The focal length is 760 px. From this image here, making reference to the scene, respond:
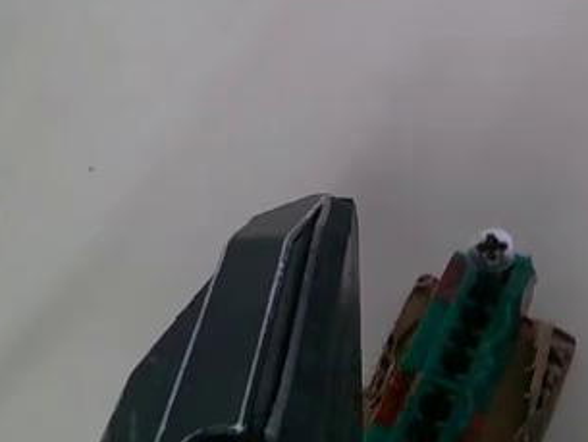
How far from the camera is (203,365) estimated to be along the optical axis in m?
0.064

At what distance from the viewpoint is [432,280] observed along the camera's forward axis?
112mm

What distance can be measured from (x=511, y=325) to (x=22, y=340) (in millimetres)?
75

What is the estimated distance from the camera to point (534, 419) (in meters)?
0.100

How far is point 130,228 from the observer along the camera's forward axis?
13.0 centimetres

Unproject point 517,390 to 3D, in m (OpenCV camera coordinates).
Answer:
(0.031, 0.023, 0.101)

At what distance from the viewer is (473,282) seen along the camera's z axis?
0.103 metres

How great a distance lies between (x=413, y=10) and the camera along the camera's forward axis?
0.145m

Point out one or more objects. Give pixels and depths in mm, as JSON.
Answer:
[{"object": "green connector block", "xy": [452, 427], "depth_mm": 94}]

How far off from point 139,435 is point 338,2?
108mm

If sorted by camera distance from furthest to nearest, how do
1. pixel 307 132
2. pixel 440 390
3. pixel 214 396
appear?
1. pixel 307 132
2. pixel 440 390
3. pixel 214 396

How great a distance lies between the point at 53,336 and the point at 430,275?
0.059 m

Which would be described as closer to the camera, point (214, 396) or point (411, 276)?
point (214, 396)

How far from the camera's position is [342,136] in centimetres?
13.2

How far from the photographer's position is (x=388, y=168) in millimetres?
127

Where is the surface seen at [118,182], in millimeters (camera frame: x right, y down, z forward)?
(-29, -7, 135)

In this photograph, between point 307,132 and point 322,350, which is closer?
point 322,350

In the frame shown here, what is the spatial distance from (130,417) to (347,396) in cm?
2.3
